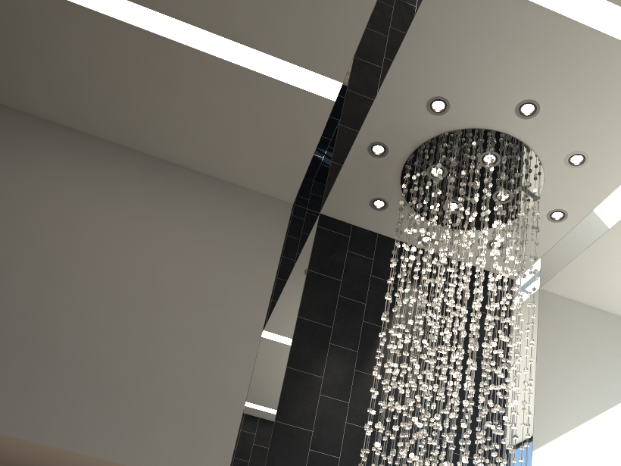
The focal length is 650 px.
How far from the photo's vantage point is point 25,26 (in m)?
6.04

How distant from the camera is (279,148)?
6559mm

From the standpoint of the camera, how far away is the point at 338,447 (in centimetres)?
571

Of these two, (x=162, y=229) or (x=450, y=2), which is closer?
(x=450, y=2)

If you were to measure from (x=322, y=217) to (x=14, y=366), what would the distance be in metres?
3.39

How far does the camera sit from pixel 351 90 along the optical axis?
5904 mm

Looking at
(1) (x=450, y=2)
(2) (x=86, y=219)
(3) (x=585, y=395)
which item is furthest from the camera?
(3) (x=585, y=395)

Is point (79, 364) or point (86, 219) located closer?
point (79, 364)

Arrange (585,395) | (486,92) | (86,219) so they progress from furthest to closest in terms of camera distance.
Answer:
(585,395), (86,219), (486,92)

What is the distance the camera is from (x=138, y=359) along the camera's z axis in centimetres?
567

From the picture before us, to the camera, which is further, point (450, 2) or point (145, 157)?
point (145, 157)

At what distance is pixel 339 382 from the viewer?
609cm

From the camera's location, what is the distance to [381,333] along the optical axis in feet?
17.6

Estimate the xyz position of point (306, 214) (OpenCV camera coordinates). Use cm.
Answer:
(-4, -17, 710)

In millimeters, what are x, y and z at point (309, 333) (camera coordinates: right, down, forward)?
(-11, 950, 6308)

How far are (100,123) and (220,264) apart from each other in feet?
5.80

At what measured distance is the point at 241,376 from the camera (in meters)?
5.85

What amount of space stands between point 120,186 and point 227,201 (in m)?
1.04

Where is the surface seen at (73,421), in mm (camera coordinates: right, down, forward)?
(-1971, 1523, 5200)

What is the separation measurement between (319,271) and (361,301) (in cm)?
52

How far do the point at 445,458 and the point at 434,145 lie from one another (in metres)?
2.86

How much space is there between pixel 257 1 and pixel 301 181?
184cm

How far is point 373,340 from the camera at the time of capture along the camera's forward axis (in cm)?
646
